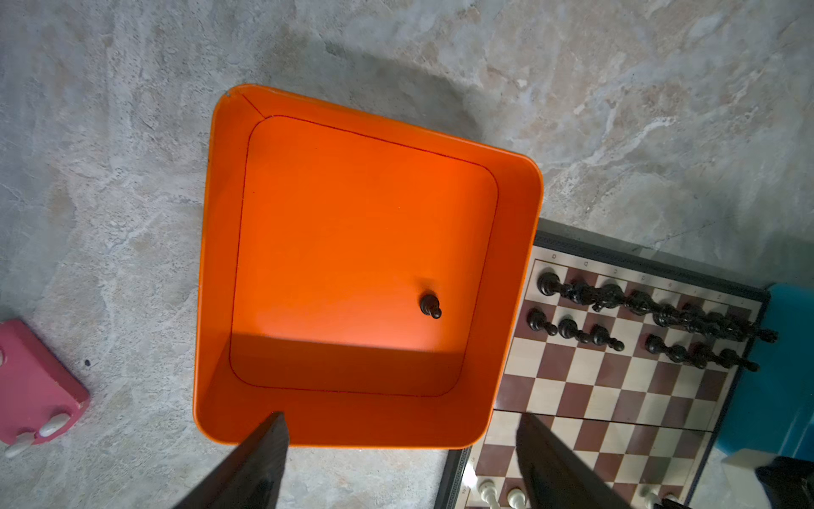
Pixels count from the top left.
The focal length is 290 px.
Suppose the image were accidentally flipped top-to-bottom. On which side of centre would the brown-and-cream checked board located at (x=631, y=407) then be, right or left? -> right
If someone said the camera shows the glossy black pawn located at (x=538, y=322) on the gripper's left, would you disagree or agree? -> disagree
If the image gets a direction arrow showing which way the black chessman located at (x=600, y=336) must move to reach the gripper, does it point right or left? -> left
